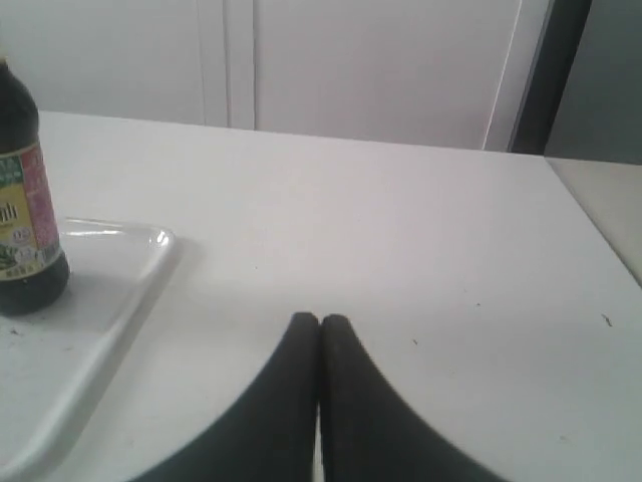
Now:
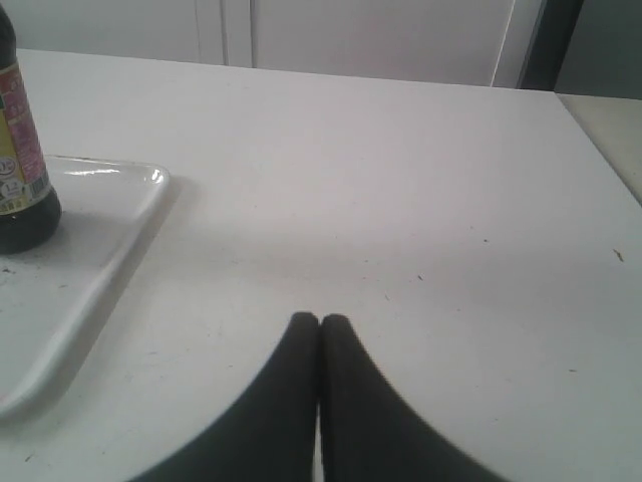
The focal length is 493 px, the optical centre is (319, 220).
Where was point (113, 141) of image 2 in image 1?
[121, 202]
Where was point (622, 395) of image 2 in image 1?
[610, 463]
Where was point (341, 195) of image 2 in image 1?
[338, 257]
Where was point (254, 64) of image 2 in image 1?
[256, 126]
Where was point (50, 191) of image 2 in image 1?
[61, 255]
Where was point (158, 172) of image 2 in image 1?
[164, 234]
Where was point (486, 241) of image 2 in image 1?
[478, 305]
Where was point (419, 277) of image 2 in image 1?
[414, 341]
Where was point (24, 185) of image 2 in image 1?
[37, 251]
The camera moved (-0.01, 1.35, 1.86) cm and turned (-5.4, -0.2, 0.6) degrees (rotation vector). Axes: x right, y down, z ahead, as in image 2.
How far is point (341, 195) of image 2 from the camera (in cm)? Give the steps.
Same point in image 1: (338, 257)
Lens distortion: small
With the camera's turn undone = (338, 257) rotated by (5.4, 0.2, -0.6) degrees = (340, 210)
Disparity in y = 210 - 195 = 15 px
Pixels from centre = 210 - 220 = -10 px
Depth = (focal length * move down - pixels from centre * move ahead) / disparity = (493 * 1.35 - (-10) * 1.86) / 15 = (665.55 - (-18.6)) / 15 = 684.15 / 15 = 45.6 cm
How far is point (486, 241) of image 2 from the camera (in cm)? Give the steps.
Same point in image 1: (478, 305)
Lens distortion: small
With the camera's turn undone = (478, 305) rotated by (5.4, 0.2, -0.6) degrees = (479, 256)
Disparity in y = 256 - 241 = 15 px
Pixels from centre = 256 - 220 = 36 px
Depth = (focal length * move down - pixels from centre * move ahead) / disparity = (493 * 1.35 - 36 * 1.86) / 15 = (665.55 - 66.96) / 15 = 598.59 / 15 = 39.9 cm
